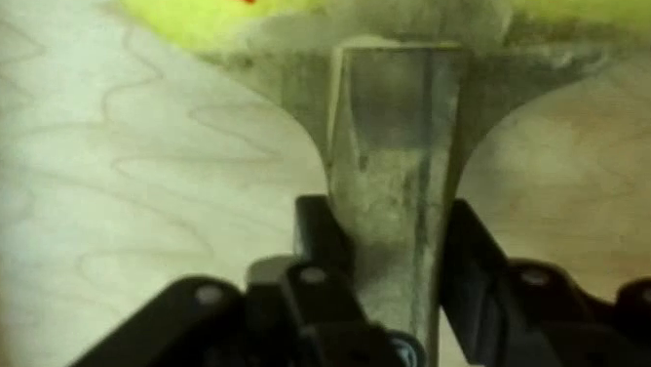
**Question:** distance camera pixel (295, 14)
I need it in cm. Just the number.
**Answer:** 13.4

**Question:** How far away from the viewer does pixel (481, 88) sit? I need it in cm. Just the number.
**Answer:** 14.6

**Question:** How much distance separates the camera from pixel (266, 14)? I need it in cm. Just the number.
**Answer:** 13.3

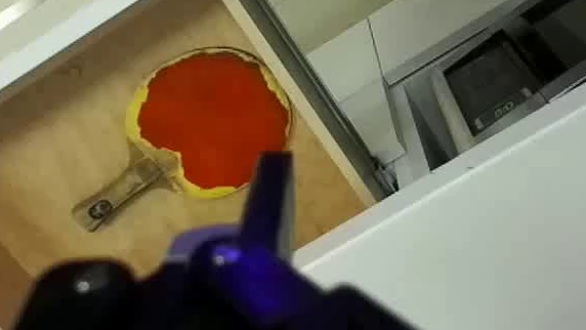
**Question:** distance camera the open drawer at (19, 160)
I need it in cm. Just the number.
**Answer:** 79.6

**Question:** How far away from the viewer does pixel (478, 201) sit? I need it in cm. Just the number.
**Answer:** 64.7

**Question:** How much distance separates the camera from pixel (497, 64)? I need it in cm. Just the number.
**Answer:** 91.7

